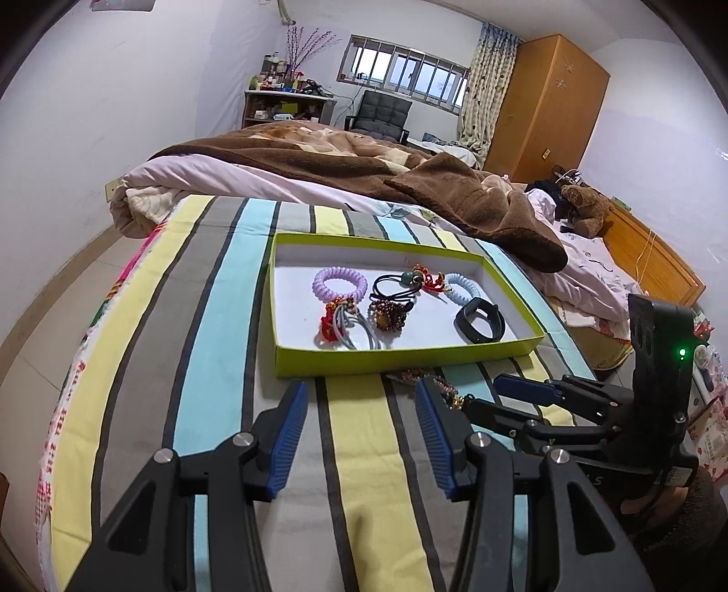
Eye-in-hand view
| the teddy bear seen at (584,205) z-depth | 1.081 m |
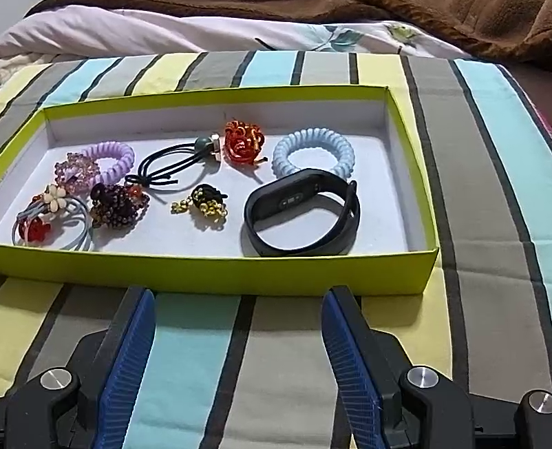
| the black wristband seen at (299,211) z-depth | 0.247 m |
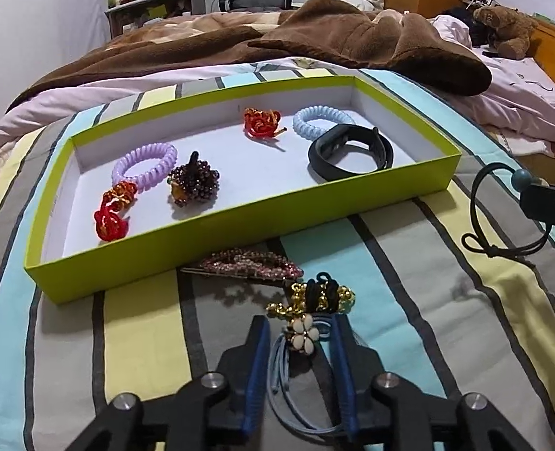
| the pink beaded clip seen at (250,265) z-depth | 0.136 m |
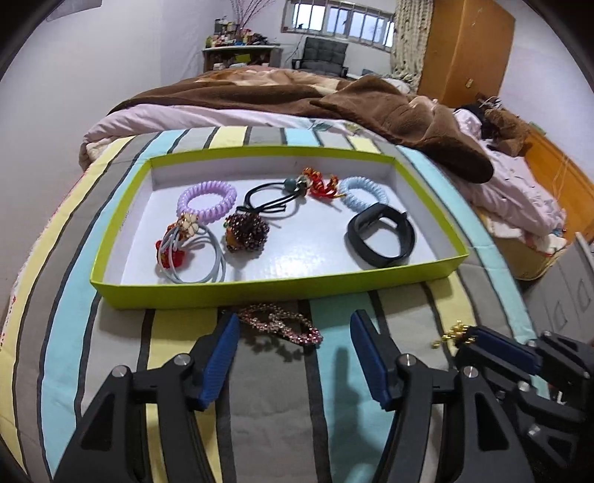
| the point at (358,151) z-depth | 0.228 m |
